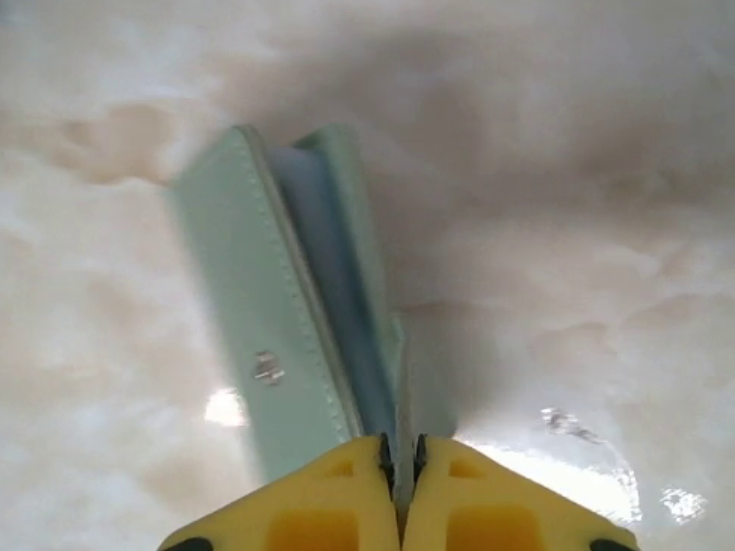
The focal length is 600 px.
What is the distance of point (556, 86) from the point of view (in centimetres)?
15.1

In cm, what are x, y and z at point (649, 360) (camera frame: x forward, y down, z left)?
(15.7, 2.3, -7.6)

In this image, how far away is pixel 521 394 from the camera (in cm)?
16.9

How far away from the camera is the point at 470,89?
15.8 centimetres

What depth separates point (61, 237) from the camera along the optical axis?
0.672ft

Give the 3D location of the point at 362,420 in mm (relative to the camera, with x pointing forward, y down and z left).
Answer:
(122, 29, 1)

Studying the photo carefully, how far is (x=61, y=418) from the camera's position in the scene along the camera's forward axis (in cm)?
21.9

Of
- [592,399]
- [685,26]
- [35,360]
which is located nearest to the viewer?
[685,26]

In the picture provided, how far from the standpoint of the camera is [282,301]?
4.95 inches

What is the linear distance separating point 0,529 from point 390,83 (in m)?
0.22

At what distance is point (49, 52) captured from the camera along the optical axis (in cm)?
19.3

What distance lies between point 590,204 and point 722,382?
0.192 ft

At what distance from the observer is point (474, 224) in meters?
0.16

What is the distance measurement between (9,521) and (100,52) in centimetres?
17.7

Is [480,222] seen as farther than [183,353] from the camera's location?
No

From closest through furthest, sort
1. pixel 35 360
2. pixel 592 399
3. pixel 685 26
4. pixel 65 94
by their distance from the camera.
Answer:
pixel 685 26, pixel 592 399, pixel 65 94, pixel 35 360

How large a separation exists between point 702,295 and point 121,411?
0.19 metres

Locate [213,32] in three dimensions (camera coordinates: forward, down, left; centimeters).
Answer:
(17.6, -7.2, 4.6)

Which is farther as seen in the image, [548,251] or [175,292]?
[175,292]

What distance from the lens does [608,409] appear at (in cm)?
16.2

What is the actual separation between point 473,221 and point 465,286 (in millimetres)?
19

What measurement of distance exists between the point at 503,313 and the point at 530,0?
3.30 inches

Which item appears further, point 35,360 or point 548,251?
point 35,360
